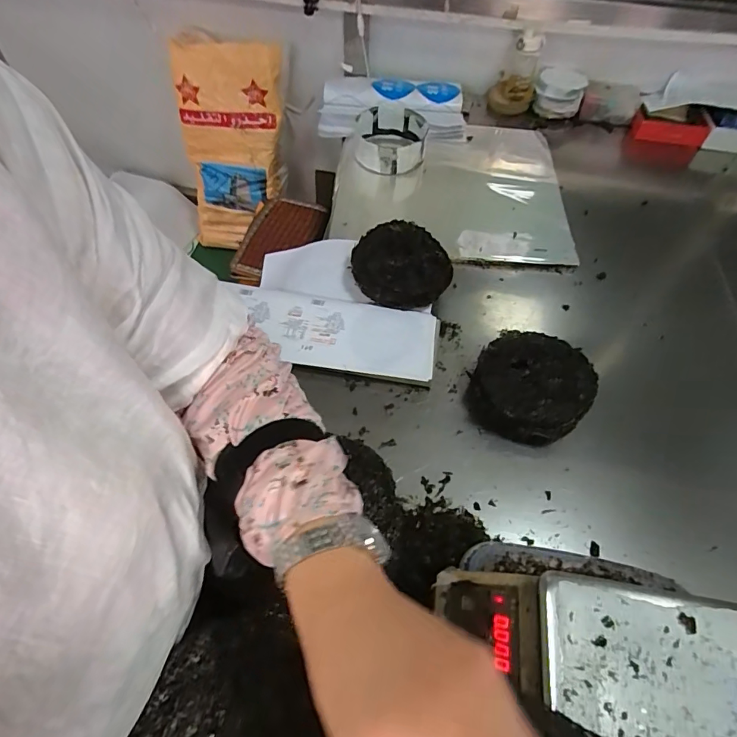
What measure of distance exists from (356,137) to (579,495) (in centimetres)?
103.1

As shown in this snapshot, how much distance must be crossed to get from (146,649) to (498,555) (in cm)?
44.1

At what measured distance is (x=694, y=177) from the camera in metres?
1.564

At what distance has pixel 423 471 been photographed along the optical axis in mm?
815

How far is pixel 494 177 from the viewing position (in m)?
1.239

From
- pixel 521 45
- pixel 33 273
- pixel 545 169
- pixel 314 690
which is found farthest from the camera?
pixel 545 169

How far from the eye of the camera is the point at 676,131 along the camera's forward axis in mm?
1404

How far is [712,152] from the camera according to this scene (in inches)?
56.43

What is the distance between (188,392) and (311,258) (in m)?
0.849

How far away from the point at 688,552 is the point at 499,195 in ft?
3.183

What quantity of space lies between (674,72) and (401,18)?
0.876 meters

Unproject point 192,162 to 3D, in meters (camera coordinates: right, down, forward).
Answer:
(-0.662, -0.777, 1.688)

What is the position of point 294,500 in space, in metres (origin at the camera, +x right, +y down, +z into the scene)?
(-0.042, 0.076, 0.257)

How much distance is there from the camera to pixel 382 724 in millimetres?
172

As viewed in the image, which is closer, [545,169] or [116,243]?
[116,243]

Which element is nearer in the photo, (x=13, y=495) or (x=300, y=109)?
(x=13, y=495)

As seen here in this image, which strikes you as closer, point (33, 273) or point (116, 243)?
point (33, 273)

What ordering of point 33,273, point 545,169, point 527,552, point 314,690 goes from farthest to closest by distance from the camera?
point 545,169, point 527,552, point 314,690, point 33,273

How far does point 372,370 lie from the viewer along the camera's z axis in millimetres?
880

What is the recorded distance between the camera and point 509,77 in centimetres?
138.3

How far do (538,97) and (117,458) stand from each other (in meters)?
1.595

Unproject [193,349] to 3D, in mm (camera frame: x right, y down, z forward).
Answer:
(-114, -12, 293)

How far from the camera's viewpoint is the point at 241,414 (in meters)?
0.302
